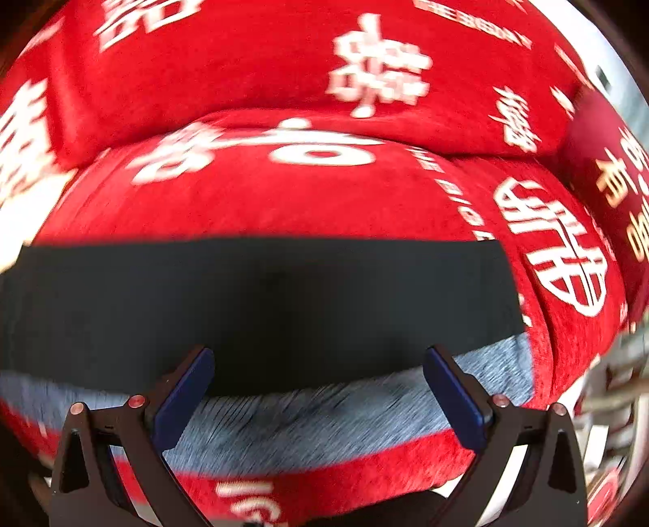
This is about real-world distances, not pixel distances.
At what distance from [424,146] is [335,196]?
0.23 m

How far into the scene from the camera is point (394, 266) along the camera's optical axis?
18.9 centimetres

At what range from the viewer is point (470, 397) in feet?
0.23

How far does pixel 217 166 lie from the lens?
27.5 cm

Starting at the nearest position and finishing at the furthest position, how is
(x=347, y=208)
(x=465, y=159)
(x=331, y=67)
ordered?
(x=347, y=208), (x=331, y=67), (x=465, y=159)

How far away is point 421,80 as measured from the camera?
0.31m

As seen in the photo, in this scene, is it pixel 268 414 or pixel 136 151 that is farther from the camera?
pixel 136 151

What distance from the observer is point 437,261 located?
19.3 cm

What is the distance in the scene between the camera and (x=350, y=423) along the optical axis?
14.2 centimetres

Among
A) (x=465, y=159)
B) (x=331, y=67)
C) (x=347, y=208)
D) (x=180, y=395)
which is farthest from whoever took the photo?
(x=465, y=159)

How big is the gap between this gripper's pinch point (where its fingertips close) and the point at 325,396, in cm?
4.4

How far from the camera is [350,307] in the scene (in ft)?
0.57

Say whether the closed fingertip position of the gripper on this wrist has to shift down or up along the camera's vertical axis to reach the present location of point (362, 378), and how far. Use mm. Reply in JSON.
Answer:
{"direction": "down", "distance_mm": 30}

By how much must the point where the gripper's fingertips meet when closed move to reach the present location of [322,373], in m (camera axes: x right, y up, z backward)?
(0.001, -0.025, -0.023)

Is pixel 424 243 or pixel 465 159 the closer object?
pixel 424 243

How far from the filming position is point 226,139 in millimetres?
320

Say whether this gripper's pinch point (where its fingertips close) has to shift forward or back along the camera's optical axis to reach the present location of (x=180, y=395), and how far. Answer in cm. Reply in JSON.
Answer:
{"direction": "back", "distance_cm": 5.2}

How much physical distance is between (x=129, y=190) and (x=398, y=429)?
399mm

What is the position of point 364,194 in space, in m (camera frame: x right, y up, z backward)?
(0.049, 0.090, -0.258)

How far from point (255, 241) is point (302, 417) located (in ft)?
0.44

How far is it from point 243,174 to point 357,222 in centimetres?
14.6

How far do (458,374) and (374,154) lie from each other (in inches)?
12.33

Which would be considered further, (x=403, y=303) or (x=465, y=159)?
(x=465, y=159)

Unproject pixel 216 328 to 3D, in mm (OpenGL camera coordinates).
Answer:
(-69, -35, -159)

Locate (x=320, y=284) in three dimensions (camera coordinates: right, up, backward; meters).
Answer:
(0.001, -0.005, -0.179)

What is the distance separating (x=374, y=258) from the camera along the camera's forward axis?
19.0 cm

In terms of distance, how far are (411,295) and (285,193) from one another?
160mm
